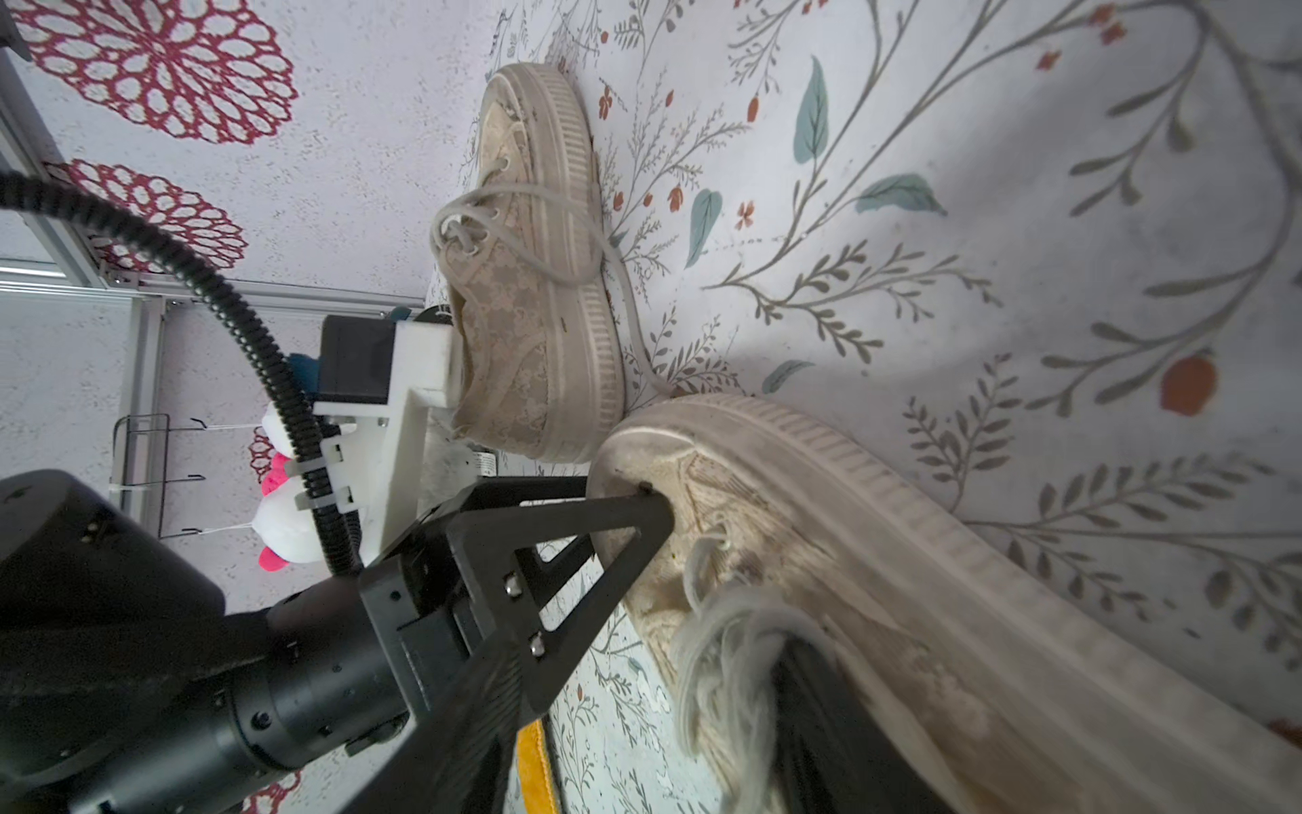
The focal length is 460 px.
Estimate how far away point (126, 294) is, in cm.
65.2
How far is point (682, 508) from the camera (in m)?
0.17
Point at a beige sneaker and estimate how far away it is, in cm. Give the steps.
Pixel: (517, 239)
Opposite edges: (499, 70), (547, 461)
Size in the image = √((547 − 499)² + (461 − 70)²) = 394 px
Physical size ≈ 23.2 cm
Depth = focal length × physical size / size in the image = 460 × 23.2 / 394 = 27.1 cm
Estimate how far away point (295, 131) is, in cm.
54.1
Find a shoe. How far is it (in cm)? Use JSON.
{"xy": [766, 470], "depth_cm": 13.1}
